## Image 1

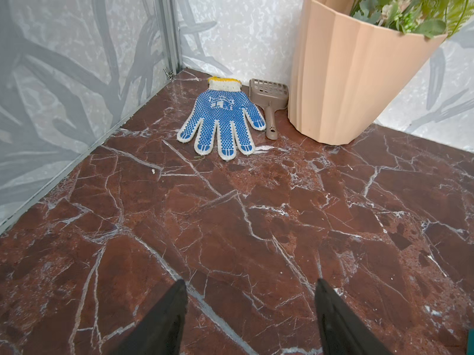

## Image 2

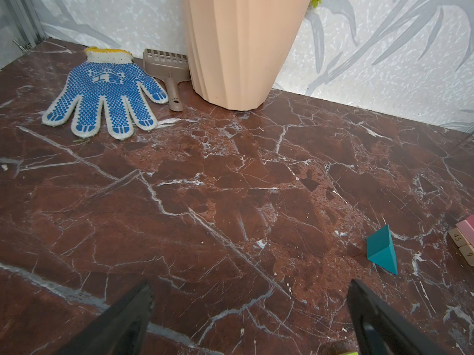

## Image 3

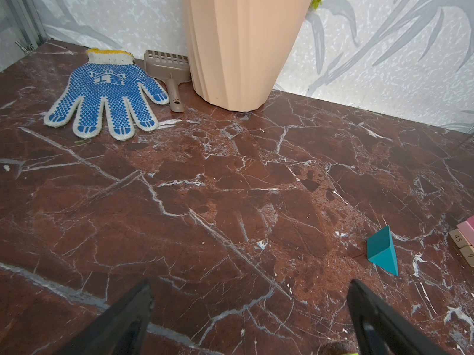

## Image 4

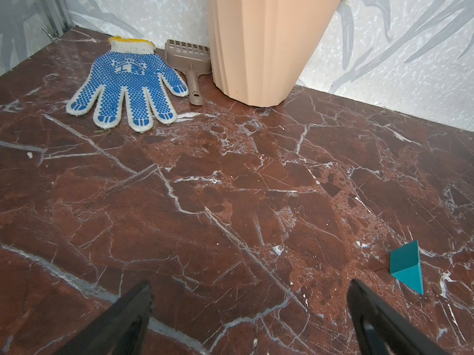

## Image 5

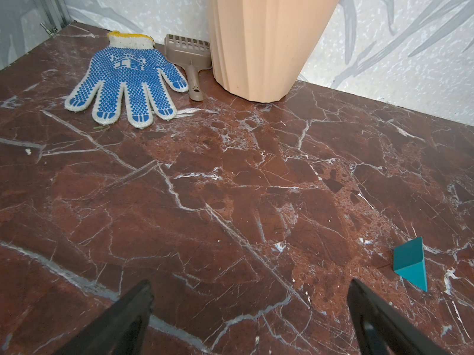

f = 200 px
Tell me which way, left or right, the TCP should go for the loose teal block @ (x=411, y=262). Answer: Right
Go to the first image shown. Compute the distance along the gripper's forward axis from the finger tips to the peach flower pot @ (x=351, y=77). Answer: About 233 mm
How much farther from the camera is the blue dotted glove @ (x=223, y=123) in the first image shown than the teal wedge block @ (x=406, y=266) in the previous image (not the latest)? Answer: 151 mm
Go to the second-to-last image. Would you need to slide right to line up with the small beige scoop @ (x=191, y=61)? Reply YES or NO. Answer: NO
